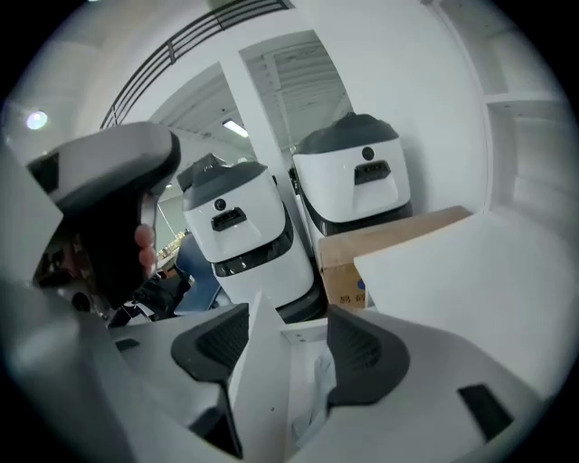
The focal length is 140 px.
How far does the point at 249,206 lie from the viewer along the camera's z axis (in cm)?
58.7

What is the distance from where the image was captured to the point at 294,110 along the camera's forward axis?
2.72 m

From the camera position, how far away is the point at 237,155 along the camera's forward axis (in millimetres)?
4076

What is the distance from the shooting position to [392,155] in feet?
1.42

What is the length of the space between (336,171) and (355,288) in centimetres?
41.7

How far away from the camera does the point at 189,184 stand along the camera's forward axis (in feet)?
2.07

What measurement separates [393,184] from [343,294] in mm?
489

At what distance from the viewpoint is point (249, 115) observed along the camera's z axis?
94.2 cm

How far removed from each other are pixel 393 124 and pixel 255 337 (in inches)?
44.73

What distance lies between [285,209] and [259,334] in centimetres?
63.9

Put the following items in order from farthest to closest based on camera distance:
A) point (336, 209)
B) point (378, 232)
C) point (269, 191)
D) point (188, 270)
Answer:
1. point (188, 270)
2. point (269, 191)
3. point (336, 209)
4. point (378, 232)

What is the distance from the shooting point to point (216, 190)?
1.752ft

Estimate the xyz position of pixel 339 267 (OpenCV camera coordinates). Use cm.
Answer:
(12.8, 8.3, 33.7)

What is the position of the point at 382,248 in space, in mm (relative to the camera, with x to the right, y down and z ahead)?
(248, 35, 326)

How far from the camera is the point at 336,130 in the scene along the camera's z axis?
426 mm

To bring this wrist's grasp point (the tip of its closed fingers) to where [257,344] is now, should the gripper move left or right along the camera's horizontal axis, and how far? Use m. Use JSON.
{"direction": "left", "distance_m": 0.046}

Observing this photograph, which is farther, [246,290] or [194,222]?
[246,290]

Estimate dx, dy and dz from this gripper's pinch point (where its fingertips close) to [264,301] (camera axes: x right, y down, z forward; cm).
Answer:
(-4.3, 7.7, 14.2)

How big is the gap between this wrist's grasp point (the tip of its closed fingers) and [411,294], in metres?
0.17

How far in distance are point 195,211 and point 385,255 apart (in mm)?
704

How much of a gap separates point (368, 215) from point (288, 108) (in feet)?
11.79

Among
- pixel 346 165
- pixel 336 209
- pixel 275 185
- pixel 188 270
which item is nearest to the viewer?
pixel 346 165

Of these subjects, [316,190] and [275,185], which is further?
[275,185]

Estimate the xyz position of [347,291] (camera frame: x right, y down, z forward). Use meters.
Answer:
(0.168, 0.165, 0.364)

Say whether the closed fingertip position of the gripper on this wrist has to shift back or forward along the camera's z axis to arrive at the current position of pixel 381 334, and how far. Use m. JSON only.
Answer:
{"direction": "back", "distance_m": 0.053}

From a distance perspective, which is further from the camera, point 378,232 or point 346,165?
point 346,165

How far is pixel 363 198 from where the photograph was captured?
50.6cm
